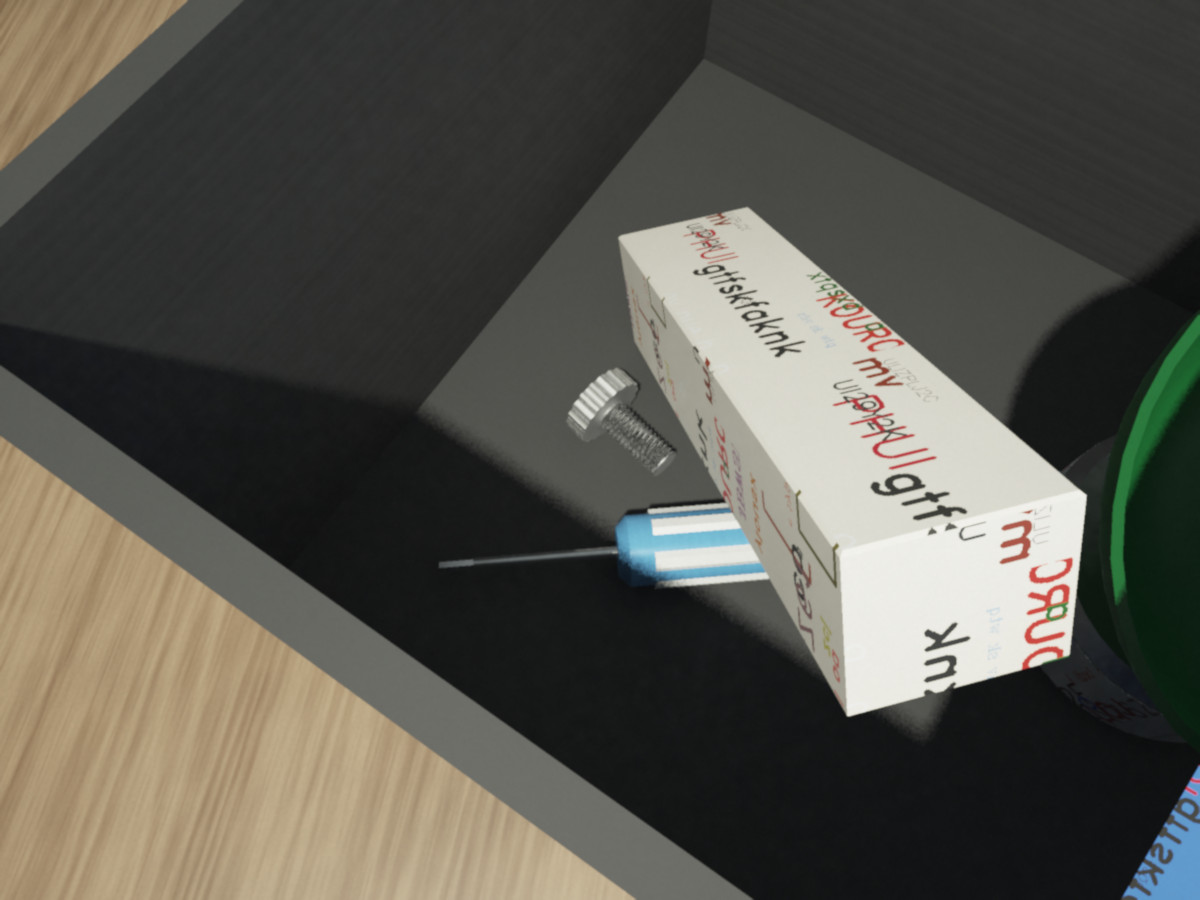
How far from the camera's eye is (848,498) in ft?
0.563

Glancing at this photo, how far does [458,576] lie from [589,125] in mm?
146

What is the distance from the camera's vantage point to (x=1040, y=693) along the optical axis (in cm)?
28.6

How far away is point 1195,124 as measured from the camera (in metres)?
0.279

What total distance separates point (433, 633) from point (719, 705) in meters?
0.085

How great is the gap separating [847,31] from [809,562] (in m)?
0.217

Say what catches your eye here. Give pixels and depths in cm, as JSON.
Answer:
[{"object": "screwdriver", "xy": [658, 550], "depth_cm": 27.9}]

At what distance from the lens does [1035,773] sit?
0.278 meters

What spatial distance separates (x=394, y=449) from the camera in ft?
1.022

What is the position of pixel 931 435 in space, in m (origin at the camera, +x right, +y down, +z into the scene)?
(0.061, -0.003, 0.184)

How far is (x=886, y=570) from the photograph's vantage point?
6.40 inches

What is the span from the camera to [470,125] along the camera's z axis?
0.810 feet

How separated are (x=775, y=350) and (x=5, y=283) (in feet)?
0.489

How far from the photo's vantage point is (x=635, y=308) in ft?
1.012

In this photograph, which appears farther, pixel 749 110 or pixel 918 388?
pixel 749 110

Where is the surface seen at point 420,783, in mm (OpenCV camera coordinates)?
(-50, 93, 278)

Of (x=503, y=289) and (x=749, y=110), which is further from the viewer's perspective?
(x=749, y=110)

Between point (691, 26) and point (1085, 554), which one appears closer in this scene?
point (1085, 554)
